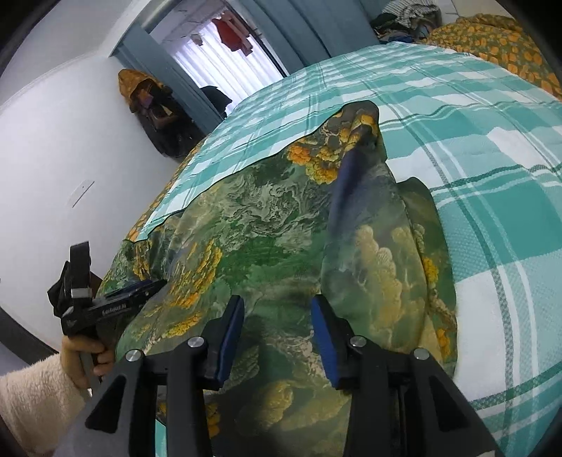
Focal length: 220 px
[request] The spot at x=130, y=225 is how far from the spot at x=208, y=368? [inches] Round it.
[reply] About 89 inches, straight-line.
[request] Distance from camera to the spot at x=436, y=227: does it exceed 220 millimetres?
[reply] No.
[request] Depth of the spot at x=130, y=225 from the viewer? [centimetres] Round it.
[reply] The spot at x=130, y=225 sits about 180 centimetres away.
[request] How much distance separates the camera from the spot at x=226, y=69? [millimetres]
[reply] I'd estimate 2521 millimetres.
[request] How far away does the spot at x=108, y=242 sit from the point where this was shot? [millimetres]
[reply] Somewhere near 1569 millimetres.
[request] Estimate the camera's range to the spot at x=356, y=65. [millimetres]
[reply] That's 671 millimetres.
